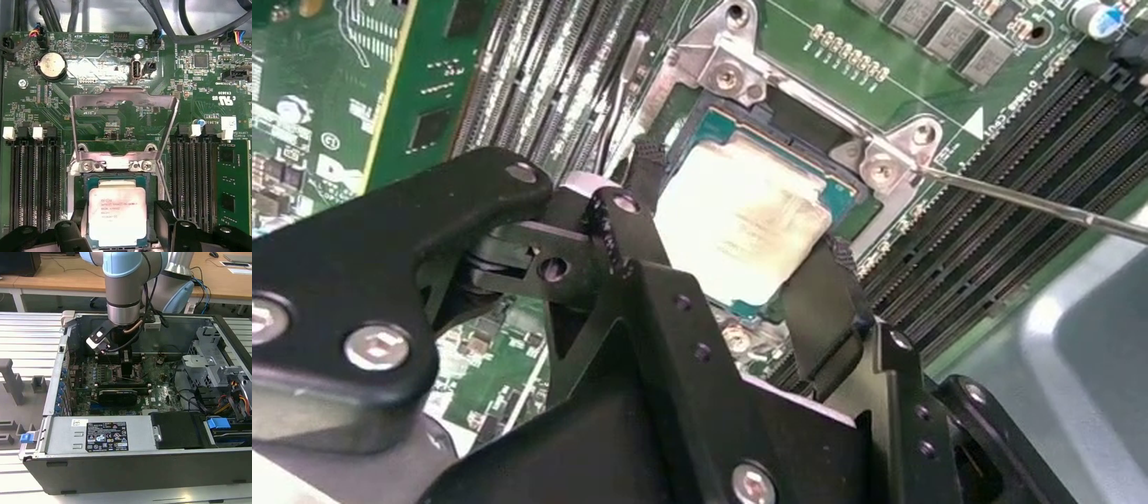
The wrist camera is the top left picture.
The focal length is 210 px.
Between the cpu cover located at (x=123, y=100) and the surface at (x=163, y=37), the distance is 2.5 in.
Checking the surface at (x=205, y=201) against the surface at (x=240, y=208), the one with less depth is the surface at (x=240, y=208).
The cpu cover located at (x=123, y=100) lies at roughly 6.7 in from the camera.
The range from the camera to the surface at (x=208, y=59) is 7.2 in.
